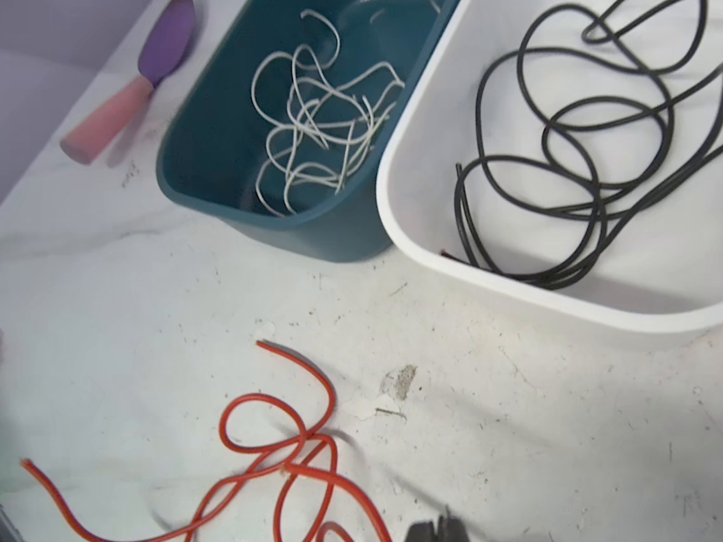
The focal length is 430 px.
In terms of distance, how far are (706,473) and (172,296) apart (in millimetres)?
334

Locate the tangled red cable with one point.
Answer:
(289, 476)

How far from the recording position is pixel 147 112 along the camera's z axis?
0.47 m

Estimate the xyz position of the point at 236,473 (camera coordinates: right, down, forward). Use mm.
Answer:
(-67, 106, 249)

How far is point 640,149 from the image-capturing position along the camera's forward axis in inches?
8.29

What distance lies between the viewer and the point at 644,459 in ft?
0.52

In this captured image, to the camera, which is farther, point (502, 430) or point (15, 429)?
point (15, 429)

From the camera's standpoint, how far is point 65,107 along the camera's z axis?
0.58m

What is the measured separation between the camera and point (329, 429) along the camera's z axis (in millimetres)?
233

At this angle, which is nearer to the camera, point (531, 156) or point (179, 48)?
point (531, 156)

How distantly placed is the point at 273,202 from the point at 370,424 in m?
0.17

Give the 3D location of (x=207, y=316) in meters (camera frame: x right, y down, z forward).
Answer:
(-0.101, 0.030, 0.312)

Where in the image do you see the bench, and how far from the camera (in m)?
(688,456), 0.151 m

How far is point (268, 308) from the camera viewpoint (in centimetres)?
28.9

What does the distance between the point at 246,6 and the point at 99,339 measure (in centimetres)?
24.7

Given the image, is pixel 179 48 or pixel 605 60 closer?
pixel 605 60

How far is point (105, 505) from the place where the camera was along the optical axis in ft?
0.93

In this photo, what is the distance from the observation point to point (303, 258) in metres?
0.29

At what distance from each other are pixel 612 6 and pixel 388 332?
233mm
